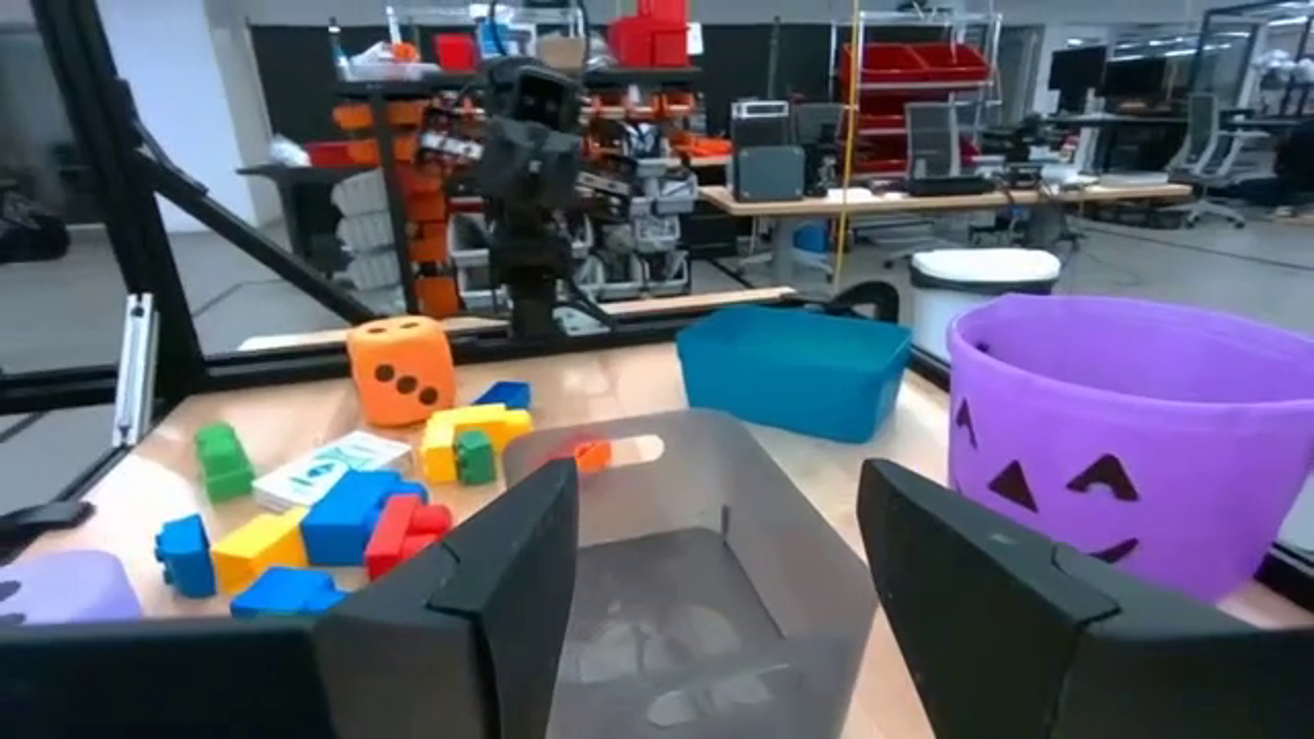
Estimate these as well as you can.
Question: To pick up the orange block seen at column 399, row 349, how wide is it across? Answer in a sentence.
Answer: Edge to edge, the orange block seen at column 399, row 349 spans 8.0 cm.

Question: Camera-to-white card seen at column 294, row 485 range? Answer in a sentence.
Answer: The camera sees the white card seen at column 294, row 485 at a depth of 45.8 cm.

Question: Which is at a greater distance from the camera, the orange block seen at column 399, row 349 or the green block seen at column 477, row 464? Answer in a sentence.
Answer: As for the orange block seen at column 399, row 349 and the green block seen at column 477, row 464, the farther away is the orange block.

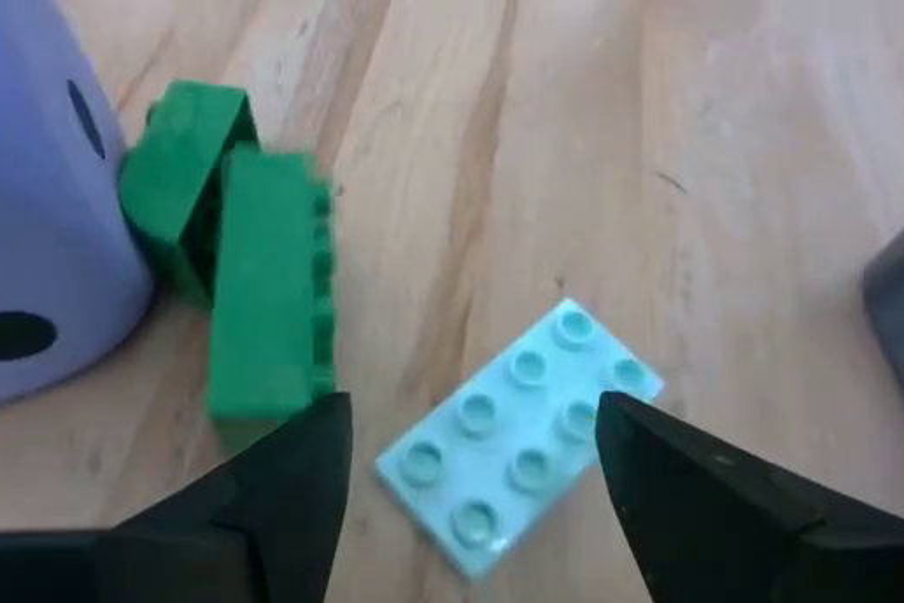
Question: To pick up the blue block, how wide is it across? Answer in a sentence.
Answer: Edge to edge, the blue block spans 3.2 cm.

Question: Camera-to-blue block range? Answer in a sentence.
Answer: The camera sees the blue block at a depth of 12.6 cm.

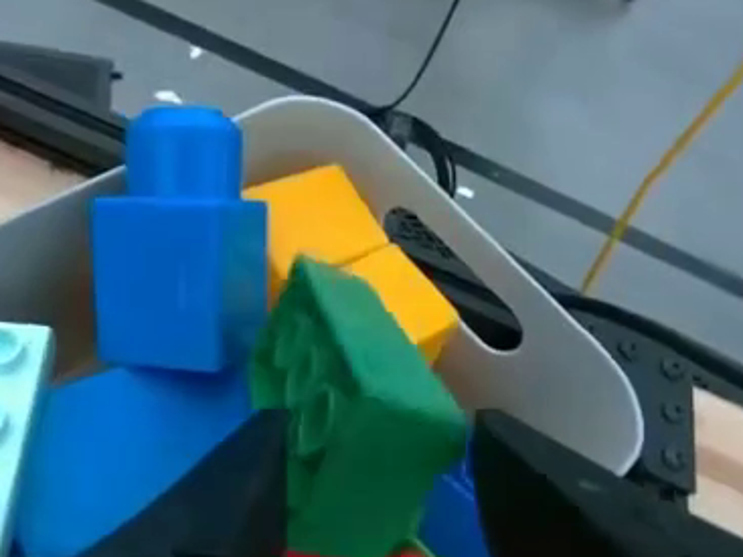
Question: Camera-to-yellow block seen at column 426, row 316 range? Answer in a sentence.
Answer: The camera sees the yellow block seen at column 426, row 316 at a depth of 18.4 cm.

